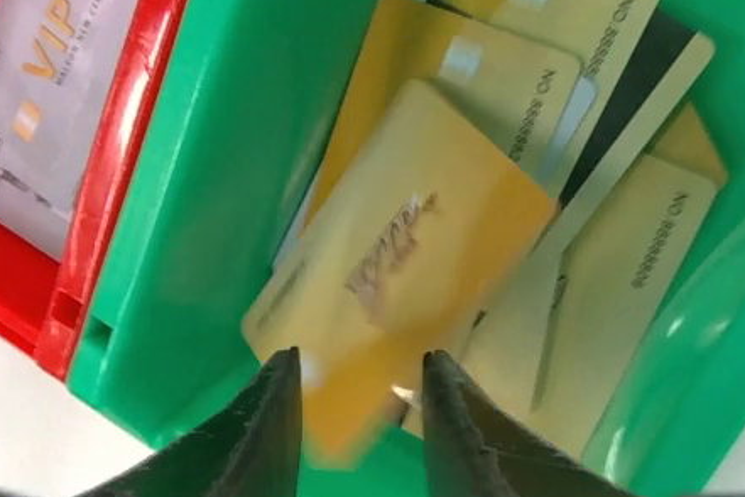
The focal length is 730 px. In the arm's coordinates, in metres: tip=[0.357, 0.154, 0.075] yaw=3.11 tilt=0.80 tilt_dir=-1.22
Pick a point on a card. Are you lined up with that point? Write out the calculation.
Card: at (423, 229)
Where the gripper would land if it went straight down: (374, 353)
Offset right in the picture ~ 0.009 m
Offset up in the picture ~ 0.027 m
Picture right, in the arm's axes = (cos(yaw), sin(yaw)) = (cos(3.11), sin(3.11)) = (-1.000, 0.032)
Picture up, in the arm's axes = (-sin(yaw), cos(yaw)) = (-0.032, -1.000)
Move = offset right * picture right + offset up * picture up = 0.009 * (-1.000, 0.032) + 0.027 * (-0.032, -1.000) = (-0.010, -0.027) m
Goal = tip + move = (0.357, 0.154) + (-0.010, -0.027) = (0.347, 0.127) m
Length of the move = sqrt((-0.010)**2 + (-0.027)**2) = 0.029 m
Lined up (within 0.02 m)? 0.029 >= 0.02, so no
